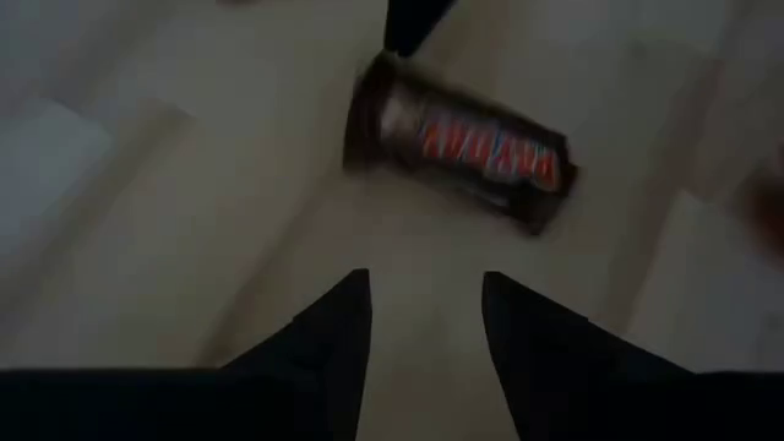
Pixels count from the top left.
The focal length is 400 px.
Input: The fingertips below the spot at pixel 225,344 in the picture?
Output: no
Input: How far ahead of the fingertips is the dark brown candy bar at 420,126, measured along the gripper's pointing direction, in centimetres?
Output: 4.8 centimetres
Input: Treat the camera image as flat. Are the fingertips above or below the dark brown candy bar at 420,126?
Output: below
